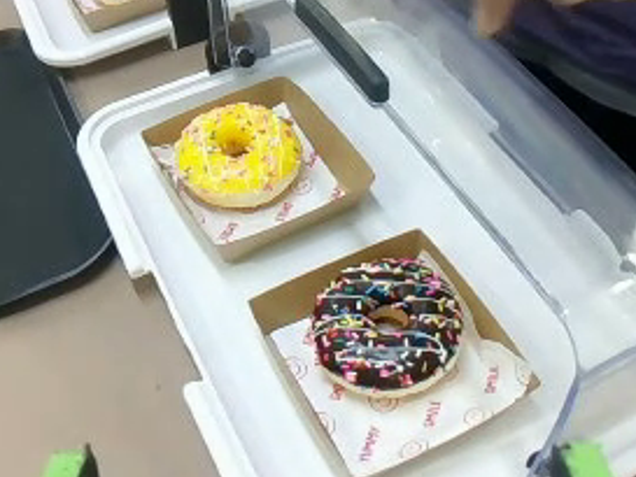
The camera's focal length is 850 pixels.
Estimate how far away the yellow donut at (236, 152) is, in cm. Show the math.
Real size ≈ 9.5 cm
Edges: (175, 155), (301, 155)
Size in the image = 301 − 175 = 126 px
Distance from the camera = focal length × real size / size in the image = 850 × 9.5 / 126 = 64.1 cm
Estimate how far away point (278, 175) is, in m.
0.603
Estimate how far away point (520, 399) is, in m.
0.473
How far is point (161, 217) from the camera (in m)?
0.628
